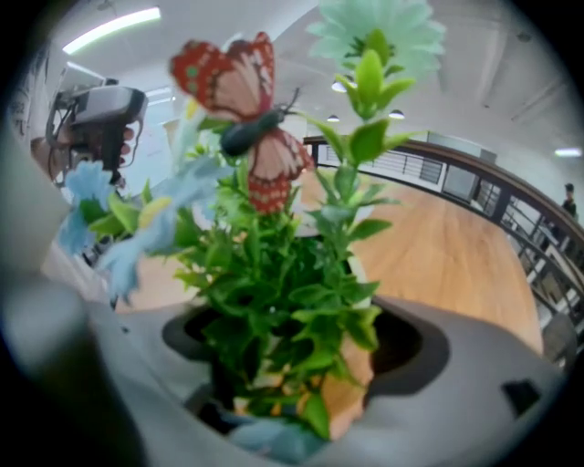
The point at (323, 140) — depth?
37.0 inches
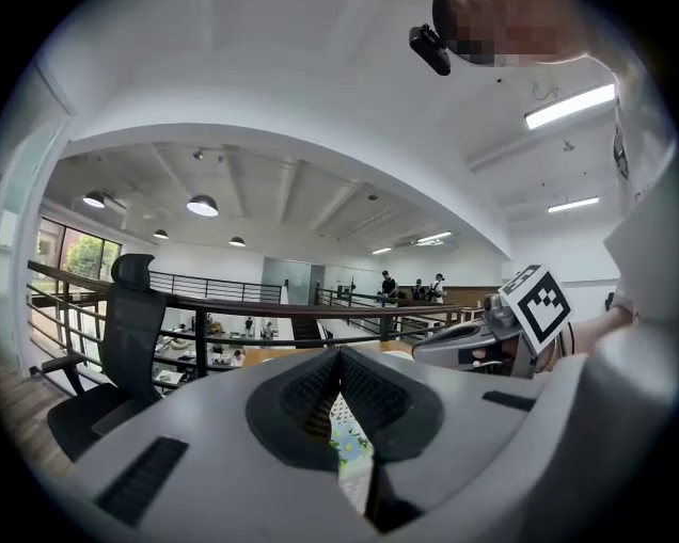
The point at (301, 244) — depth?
256.4 inches
